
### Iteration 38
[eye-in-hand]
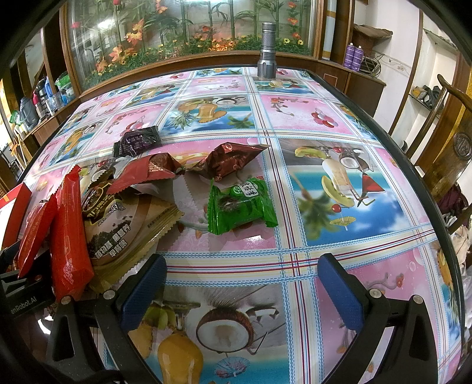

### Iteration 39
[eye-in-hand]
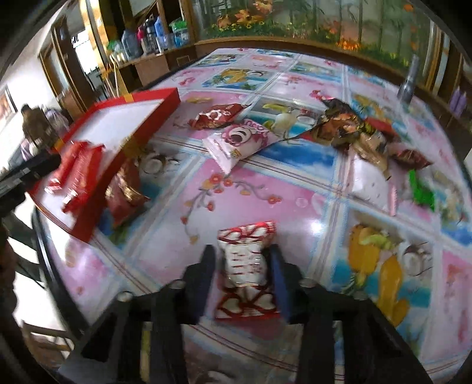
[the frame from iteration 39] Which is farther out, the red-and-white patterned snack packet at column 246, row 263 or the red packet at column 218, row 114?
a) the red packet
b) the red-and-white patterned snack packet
a)
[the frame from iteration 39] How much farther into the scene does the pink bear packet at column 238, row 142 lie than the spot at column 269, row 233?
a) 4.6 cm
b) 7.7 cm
a)
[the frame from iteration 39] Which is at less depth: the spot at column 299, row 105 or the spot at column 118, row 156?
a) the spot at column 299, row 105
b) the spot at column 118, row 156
b)
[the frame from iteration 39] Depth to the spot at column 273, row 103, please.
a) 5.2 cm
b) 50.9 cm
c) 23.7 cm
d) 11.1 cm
c)
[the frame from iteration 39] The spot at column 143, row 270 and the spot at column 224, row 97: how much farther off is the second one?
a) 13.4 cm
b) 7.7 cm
a)
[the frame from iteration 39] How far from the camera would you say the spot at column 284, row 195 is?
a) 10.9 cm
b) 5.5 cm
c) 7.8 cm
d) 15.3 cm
d)
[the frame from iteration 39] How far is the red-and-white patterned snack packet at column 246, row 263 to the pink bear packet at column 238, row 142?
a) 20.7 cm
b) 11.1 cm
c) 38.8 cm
b)
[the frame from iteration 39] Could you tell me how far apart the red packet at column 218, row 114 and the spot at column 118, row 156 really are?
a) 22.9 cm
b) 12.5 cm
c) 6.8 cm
b)
